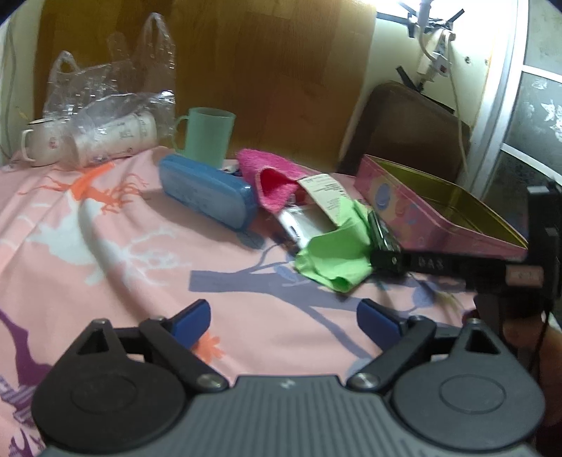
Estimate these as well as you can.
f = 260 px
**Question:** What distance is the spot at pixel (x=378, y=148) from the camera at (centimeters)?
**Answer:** The z-distance from the camera to the spot at pixel (x=378, y=148) is 54.0 centimeters.

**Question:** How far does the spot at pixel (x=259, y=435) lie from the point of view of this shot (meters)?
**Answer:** The camera sees the spot at pixel (x=259, y=435) at a depth of 0.042 meters.

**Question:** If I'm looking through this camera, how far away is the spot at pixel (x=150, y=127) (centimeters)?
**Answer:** In camera coordinates, the spot at pixel (x=150, y=127) has a depth of 39.1 centimeters.

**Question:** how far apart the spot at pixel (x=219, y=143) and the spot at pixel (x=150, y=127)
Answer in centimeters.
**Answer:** The segment joining the spot at pixel (x=219, y=143) and the spot at pixel (x=150, y=127) has a length of 14.0 centimeters.

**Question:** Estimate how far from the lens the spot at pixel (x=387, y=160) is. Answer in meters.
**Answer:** The estimated depth of the spot at pixel (x=387, y=160) from the camera is 0.559 meters.

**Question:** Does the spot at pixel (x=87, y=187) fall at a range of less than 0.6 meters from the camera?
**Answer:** Yes

